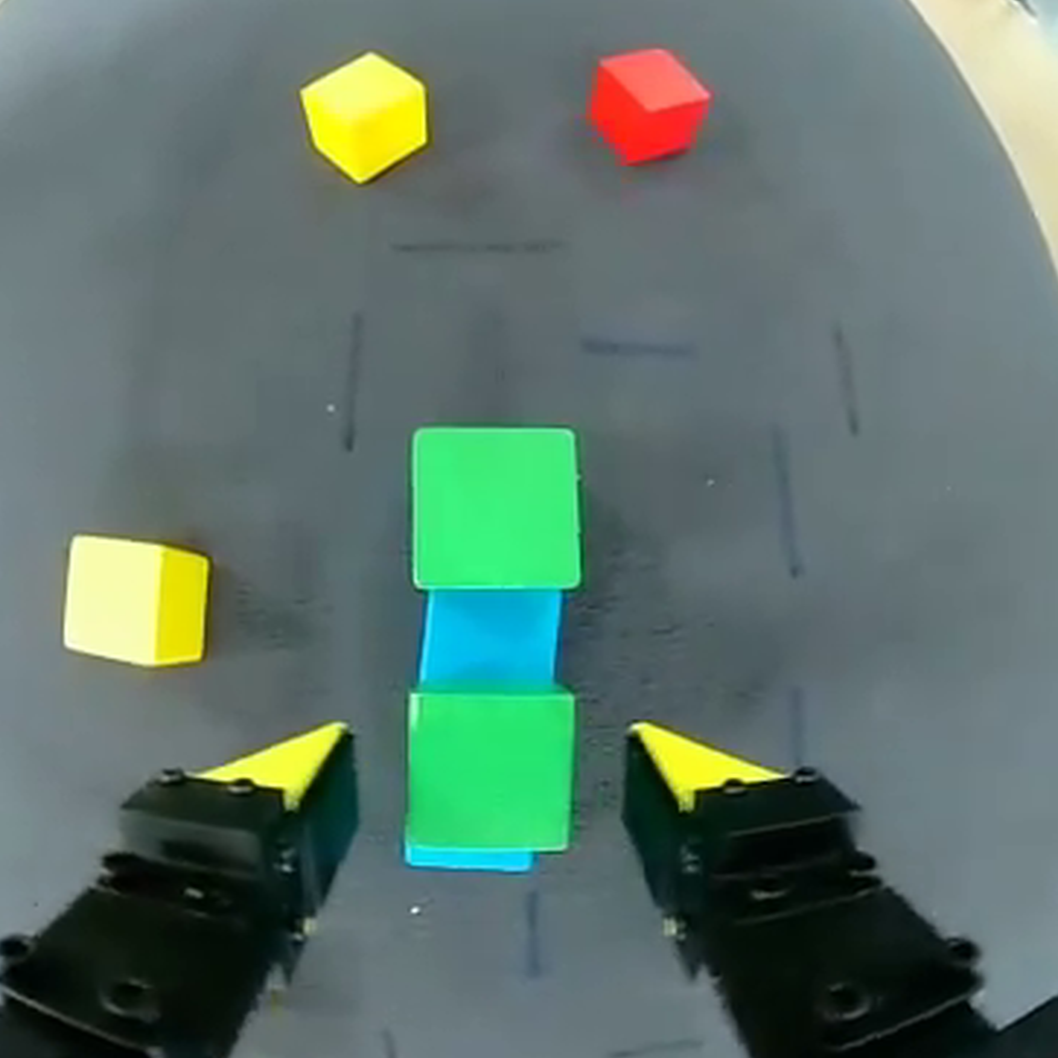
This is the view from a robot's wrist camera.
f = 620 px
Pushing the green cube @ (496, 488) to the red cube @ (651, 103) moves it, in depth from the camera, farther
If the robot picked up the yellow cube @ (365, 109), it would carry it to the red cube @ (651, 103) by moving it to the right in the frame.
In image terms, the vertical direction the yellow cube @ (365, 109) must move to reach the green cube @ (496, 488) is down.
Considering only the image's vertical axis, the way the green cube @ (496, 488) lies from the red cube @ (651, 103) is down.
